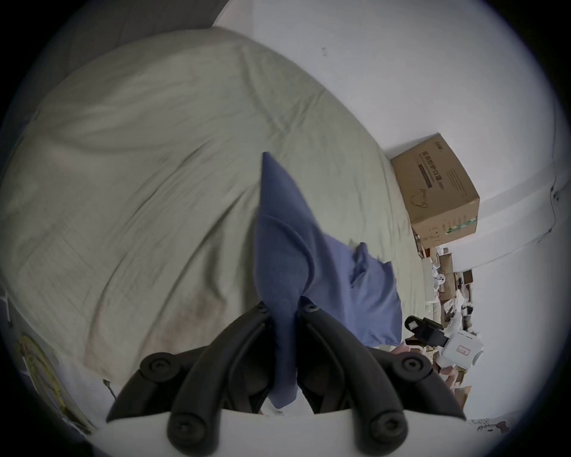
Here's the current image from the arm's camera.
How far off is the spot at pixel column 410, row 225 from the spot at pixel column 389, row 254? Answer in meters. 0.558 meters.
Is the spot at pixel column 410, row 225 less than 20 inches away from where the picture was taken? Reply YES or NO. NO.
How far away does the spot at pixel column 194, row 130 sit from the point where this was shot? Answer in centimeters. 18.4 centimeters.
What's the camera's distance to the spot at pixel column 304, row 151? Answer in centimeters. 32.3 centimeters.
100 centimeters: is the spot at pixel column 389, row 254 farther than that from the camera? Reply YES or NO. NO.
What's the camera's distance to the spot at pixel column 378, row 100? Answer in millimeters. 734 millimeters.
